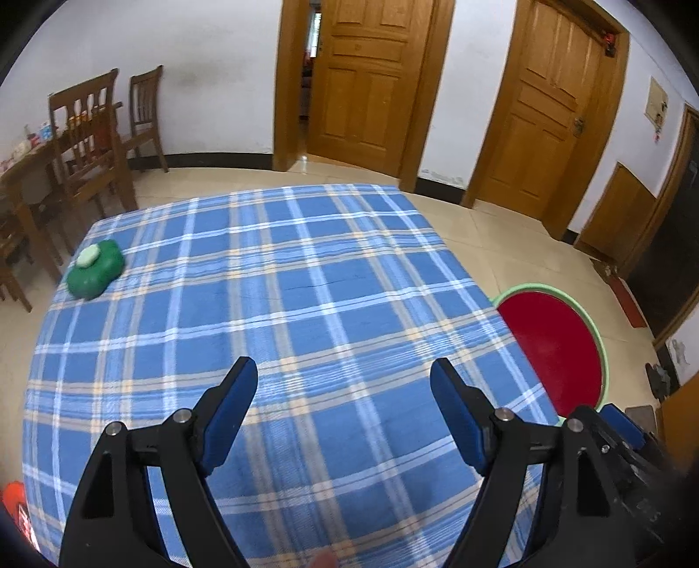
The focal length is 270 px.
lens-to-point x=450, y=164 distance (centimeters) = 152
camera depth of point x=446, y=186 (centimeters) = 163
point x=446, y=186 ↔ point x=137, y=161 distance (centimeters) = 259
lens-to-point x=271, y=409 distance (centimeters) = 18
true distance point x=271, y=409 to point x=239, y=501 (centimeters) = 8
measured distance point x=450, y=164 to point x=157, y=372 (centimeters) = 181
